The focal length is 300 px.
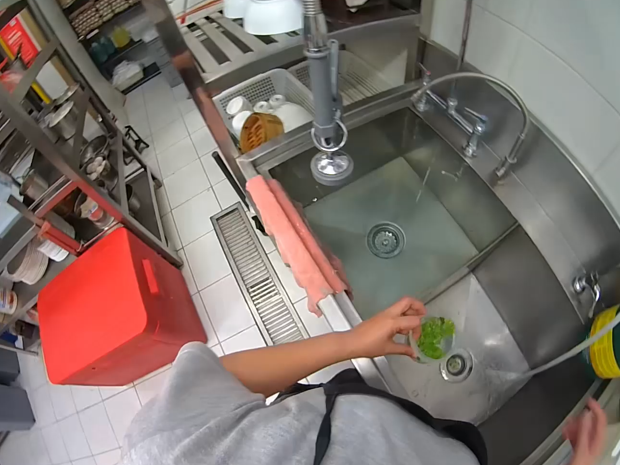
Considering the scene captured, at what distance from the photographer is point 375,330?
39.0 cm

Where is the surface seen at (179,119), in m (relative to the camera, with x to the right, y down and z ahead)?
(-1.149, -1.022, 2.308)

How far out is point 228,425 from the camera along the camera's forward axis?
0.523ft

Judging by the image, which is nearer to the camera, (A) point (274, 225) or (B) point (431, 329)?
(B) point (431, 329)

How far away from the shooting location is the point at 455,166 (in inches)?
31.21

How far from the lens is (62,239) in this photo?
0.912 meters

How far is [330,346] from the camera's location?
392mm

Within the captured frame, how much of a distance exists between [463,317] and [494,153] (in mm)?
524

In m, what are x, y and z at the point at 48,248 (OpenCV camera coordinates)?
(-1.232, 0.044, 0.987)

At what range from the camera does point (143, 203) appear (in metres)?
1.508

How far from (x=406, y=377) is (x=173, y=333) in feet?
2.709

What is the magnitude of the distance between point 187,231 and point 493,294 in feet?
5.174

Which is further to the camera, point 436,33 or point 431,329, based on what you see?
point 436,33

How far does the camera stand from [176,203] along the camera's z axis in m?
1.746

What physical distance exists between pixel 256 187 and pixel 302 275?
244 mm

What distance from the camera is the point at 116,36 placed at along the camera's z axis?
218.5cm

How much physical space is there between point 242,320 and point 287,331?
0.236m

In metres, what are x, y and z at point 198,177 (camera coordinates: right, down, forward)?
(-0.732, -0.375, 1.845)

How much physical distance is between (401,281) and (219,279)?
990mm

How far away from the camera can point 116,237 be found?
3.358 ft
